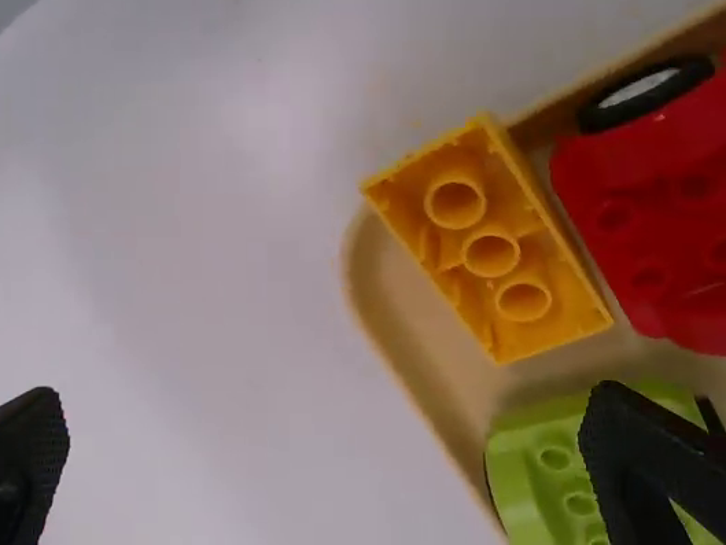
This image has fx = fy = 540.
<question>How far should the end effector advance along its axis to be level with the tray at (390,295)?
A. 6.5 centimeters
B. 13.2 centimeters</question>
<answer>A</answer>
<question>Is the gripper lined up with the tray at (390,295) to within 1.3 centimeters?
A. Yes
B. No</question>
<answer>B</answer>
